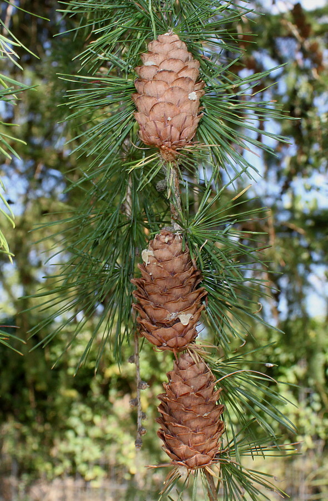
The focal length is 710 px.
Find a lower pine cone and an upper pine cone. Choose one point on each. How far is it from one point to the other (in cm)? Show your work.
Lower pine cone: pixel (190, 414), depth ≈ 22.5 cm
Upper pine cone: pixel (168, 95), depth ≈ 23.1 cm
Difference across the image ≈ 10.2 cm
Depth difference = 23.1 − 22.5 = 0.6 cm
Straight-line distance = √(difference across the image² + depth difference²) = √(10.2² + 0.6²) = 10.2 cm
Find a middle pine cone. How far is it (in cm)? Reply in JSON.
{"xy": [168, 294], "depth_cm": 23.0}
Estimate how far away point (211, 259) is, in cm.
24.7
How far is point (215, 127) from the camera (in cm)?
24.3
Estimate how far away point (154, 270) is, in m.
0.233
